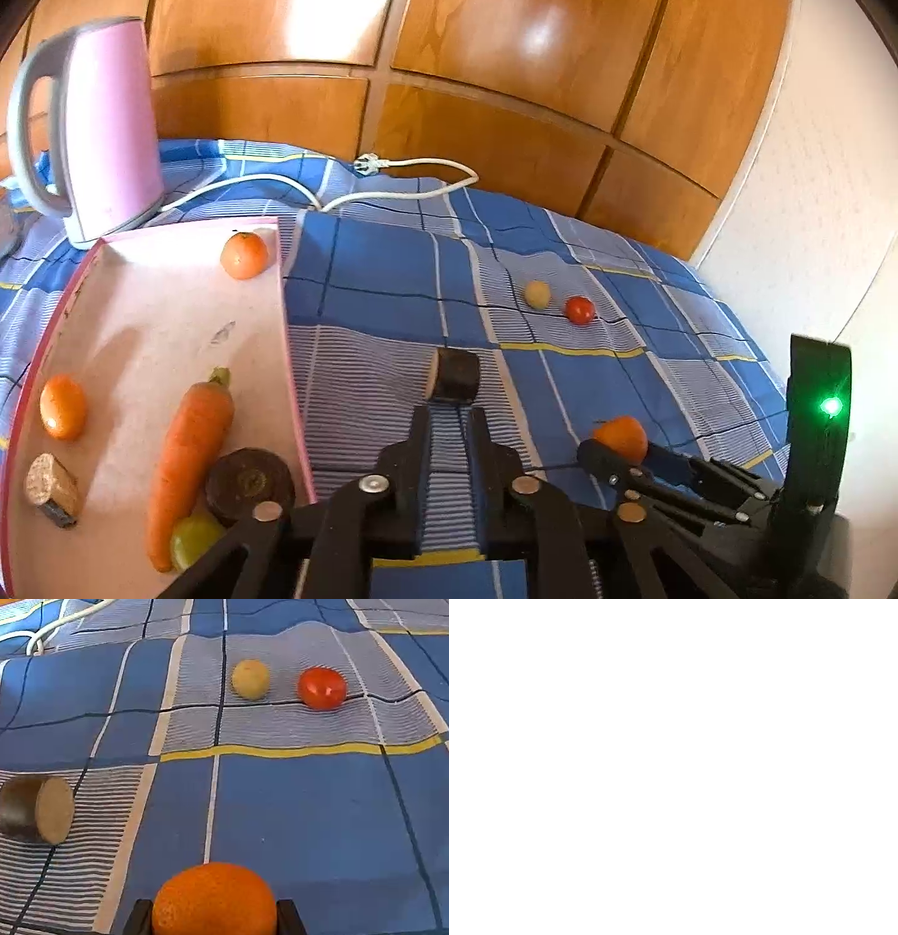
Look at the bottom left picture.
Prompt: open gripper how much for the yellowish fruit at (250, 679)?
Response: 2.6 centimeters

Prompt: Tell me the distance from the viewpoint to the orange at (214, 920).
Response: 9.8 centimeters

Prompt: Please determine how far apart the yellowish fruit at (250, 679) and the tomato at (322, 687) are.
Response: 4.6 centimeters

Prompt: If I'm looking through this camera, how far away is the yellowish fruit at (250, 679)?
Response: 22.8 centimeters

